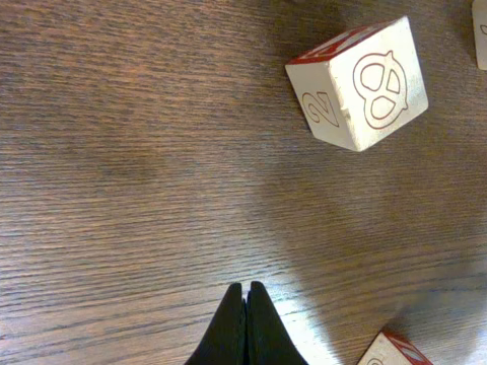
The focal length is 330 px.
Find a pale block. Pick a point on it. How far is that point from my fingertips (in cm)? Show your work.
Where the fingertips would meet: pixel (246, 299), depth ≈ 9.5 cm
Pale block: pixel (355, 77), depth ≈ 9.5 cm
Forward = object depth - fingertip depth = 9.5 - 9.5 = 0.0 cm
Right of the fingertips ≈ 3.2 cm
Down from the fingertips ≈ -6.4 cm
Total distance = √(forward² + right² + down²) = √(0.0² + 3.2² + (-6.4)²) = 7.2 cm
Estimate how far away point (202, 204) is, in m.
0.126
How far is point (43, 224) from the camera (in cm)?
11.0
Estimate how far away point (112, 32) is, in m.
0.100
